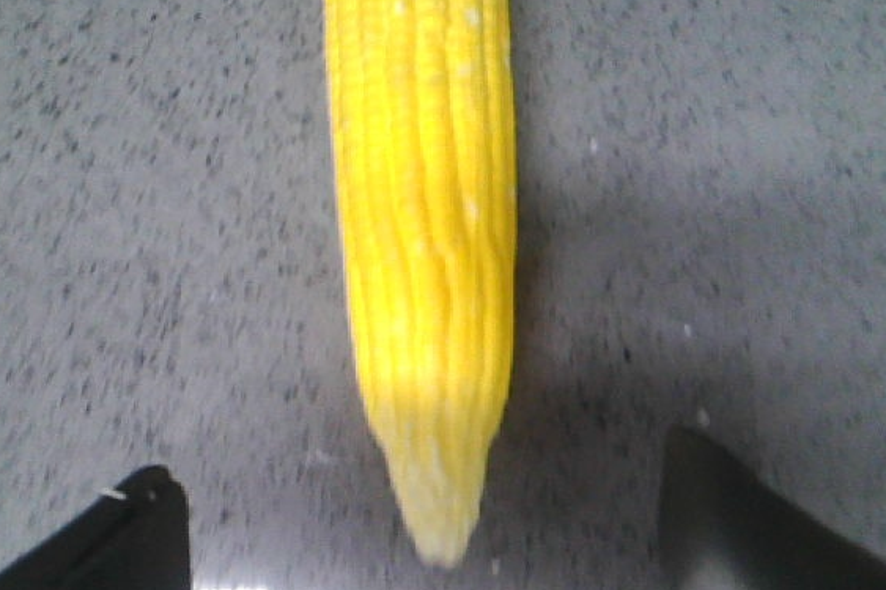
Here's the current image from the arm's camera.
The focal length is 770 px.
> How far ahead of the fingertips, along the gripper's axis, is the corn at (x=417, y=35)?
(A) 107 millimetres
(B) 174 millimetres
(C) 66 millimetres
A
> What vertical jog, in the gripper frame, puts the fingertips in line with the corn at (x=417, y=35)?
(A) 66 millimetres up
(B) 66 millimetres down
A
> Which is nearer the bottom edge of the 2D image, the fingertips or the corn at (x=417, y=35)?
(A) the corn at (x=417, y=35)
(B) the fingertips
B
